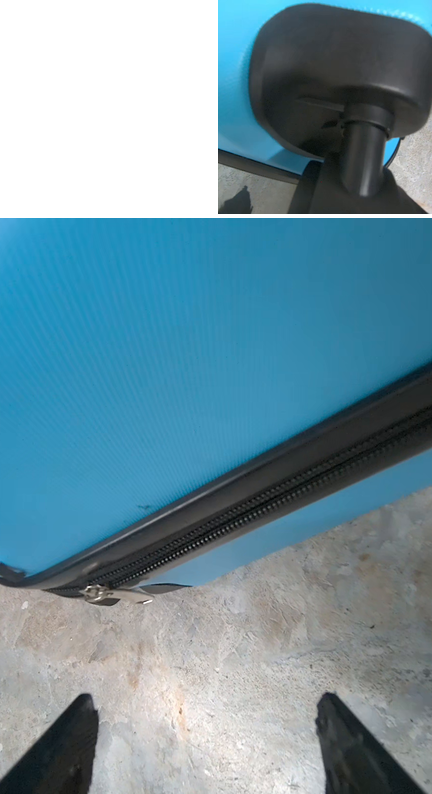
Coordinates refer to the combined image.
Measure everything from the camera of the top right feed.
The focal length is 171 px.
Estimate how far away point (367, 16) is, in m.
0.07
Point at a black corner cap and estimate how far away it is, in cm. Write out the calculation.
Position in the image: (338, 64)
Endpoints: (249, 69), (431, 101)
Size in pixels = sqrt((431 - 249)^2 + (101 - 69)^2) = 185 px
True size ≈ 7.1 cm
Distance = focal length * true size / size in pixels = 171 * 7.1 / 185 = 6.6 cm
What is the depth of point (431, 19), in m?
0.07
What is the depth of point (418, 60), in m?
0.06
